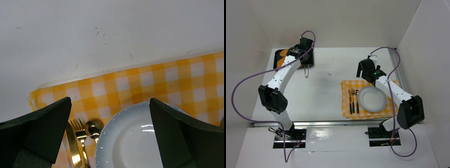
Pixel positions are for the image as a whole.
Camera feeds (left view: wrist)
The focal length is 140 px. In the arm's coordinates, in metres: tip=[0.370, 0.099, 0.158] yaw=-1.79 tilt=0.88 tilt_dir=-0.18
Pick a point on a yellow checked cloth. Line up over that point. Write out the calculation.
Yellow checked cloth: pixel (140, 80)
Spot straight below the gripper: (115, 93)
Error right in the image ≈ 0.048 m
Error up in the image ≈ 0.024 m
Image right, in the arm's axes = (cos(yaw), sin(yaw)) = (cos(-1.79), sin(-1.79)) = (-0.217, -0.976)
Image up, in the arm's axes = (-sin(yaw), cos(yaw)) = (0.976, -0.217)
Move = error right × image right + error up × image up = 0.048 × (-0.217, -0.976) + 0.024 × (0.976, -0.217) = (0.013, -0.052) m
Target = tip + move = (0.370, 0.099) + (0.013, -0.052) = (0.383, 0.047) m
Length of the move = √(0.013² + (-0.052)²) = 0.054 m
Already lined up (within 0.02 m)? 0.054 ≥ 0.02, so no
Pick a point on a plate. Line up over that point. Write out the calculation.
Plate: pixel (140, 140)
Spot straight below the gripper: (115, 93)
Error right in the image ≈ 0.050 m
Error up in the image ≈ -0.099 m
Image right, in the arm's axes = (cos(yaw), sin(yaw)) = (cos(-1.79), sin(-1.79)) = (-0.217, -0.976)
Image up, in the arm's axes = (-sin(yaw), cos(yaw)) = (0.976, -0.217)
Move = error right × image right + error up × image up = 0.050 × (-0.217, -0.976) + (-0.099) × (0.976, -0.217) = (-0.107, -0.027) m
Target = tip + move = (0.370, 0.099) + (-0.107, -0.027) = (0.263, 0.072) m
Length of the move = √((-0.107)² + (-0.027)²) = 0.110 m
Already lined up (within 0.02 m)? 0.110 ≥ 0.02, so no
